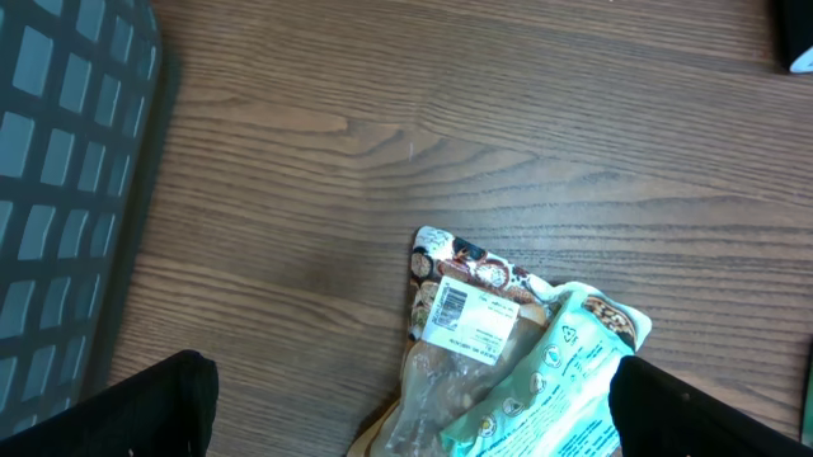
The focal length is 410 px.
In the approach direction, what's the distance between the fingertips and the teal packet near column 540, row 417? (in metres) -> 0.084
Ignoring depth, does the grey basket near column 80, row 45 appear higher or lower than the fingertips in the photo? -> higher
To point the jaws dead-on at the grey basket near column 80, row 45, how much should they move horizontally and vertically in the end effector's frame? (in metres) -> left by 0.152, then up by 0.066
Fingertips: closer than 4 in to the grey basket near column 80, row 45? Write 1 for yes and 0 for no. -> 0
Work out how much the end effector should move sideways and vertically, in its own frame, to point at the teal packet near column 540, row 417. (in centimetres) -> right by 7.2, then down by 11.6
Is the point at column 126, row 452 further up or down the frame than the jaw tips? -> down
